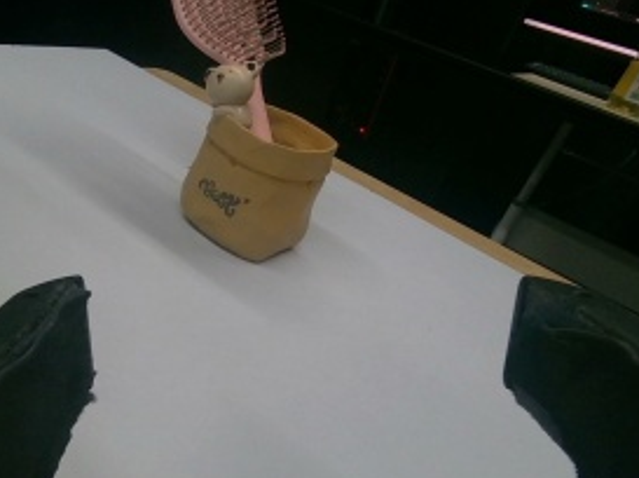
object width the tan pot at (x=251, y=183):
7.4 cm
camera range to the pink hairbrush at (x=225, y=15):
31.2 cm
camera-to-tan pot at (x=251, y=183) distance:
29.2 cm
